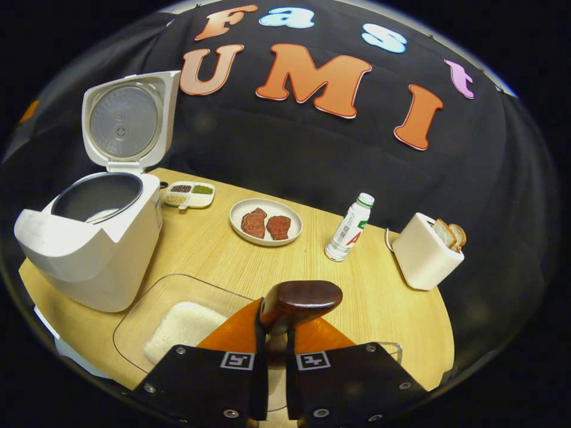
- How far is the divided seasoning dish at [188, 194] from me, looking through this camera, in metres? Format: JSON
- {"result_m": 0.586}
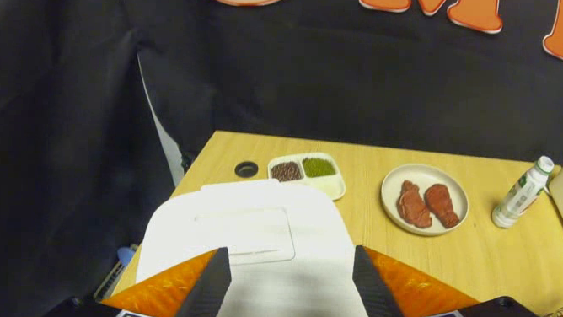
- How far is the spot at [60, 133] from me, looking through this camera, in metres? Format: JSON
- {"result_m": 0.567}
